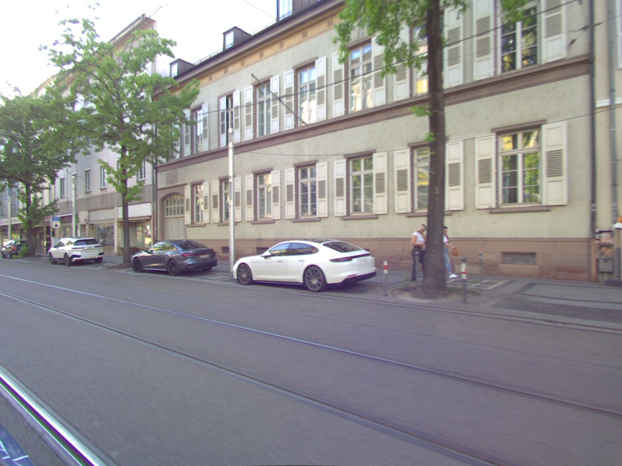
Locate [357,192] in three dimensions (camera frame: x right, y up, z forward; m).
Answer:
(1.97, 1.70, 16.80)

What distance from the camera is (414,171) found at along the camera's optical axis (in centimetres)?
1455

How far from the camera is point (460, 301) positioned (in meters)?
8.52

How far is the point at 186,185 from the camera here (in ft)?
78.1

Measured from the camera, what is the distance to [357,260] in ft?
34.0

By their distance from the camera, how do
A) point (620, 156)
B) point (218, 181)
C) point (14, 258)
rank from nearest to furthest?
point (620, 156) < point (218, 181) < point (14, 258)

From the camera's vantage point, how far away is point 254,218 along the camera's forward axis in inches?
785

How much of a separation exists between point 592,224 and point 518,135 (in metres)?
3.58

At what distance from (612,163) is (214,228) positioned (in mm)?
17802

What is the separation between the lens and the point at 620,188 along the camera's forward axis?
10.7 meters

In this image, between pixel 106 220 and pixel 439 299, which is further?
pixel 106 220

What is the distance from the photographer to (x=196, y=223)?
77.8 ft

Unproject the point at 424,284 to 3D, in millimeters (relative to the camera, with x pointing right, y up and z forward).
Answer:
(2839, -1259, 9875)

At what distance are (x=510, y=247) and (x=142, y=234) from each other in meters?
27.4

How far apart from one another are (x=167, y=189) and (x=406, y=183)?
1684 centimetres

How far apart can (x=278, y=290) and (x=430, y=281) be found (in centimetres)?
451

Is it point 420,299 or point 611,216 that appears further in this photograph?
point 611,216

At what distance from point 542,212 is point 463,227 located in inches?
89.9

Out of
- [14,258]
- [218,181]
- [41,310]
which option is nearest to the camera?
[41,310]

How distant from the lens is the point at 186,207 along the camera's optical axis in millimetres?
23745

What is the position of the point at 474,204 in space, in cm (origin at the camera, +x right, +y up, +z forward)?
(542, 91, 1306)

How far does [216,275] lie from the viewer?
52.2 ft

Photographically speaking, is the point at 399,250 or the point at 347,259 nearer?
the point at 347,259
